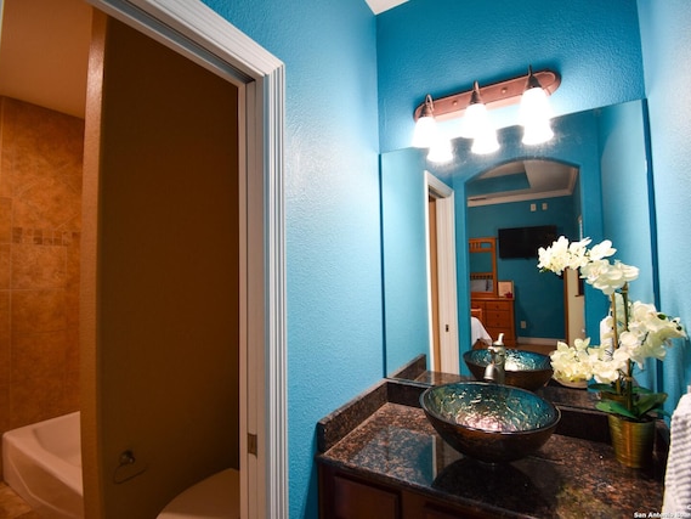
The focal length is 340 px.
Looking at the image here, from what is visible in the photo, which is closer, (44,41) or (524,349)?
(524,349)

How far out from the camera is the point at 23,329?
8.44 feet

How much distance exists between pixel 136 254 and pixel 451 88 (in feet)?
5.57

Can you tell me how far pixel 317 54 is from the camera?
1231 millimetres

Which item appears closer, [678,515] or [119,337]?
[678,515]

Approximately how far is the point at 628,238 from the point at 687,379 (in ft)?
1.65

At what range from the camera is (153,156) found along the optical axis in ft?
5.83

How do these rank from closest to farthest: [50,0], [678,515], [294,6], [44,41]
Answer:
[678,515]
[294,6]
[50,0]
[44,41]

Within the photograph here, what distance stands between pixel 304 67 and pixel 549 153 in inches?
39.4

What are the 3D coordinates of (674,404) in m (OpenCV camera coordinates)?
(0.95, 0.42, 0.95)

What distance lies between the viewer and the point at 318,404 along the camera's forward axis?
1161mm

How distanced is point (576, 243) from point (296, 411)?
112 cm

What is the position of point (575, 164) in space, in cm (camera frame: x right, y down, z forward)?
(89, -37, 129)

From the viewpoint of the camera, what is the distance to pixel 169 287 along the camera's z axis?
5.99ft

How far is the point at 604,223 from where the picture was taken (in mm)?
1217

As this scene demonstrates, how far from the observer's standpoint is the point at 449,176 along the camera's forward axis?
155 centimetres

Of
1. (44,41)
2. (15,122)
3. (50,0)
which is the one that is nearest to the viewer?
(50,0)

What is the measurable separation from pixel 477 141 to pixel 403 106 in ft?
1.35

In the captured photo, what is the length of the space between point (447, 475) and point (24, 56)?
3.14 metres

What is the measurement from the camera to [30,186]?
262 cm

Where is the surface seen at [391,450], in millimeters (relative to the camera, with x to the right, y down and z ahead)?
(156, 642, 1126)

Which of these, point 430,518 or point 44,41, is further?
point 44,41

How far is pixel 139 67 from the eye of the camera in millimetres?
1691
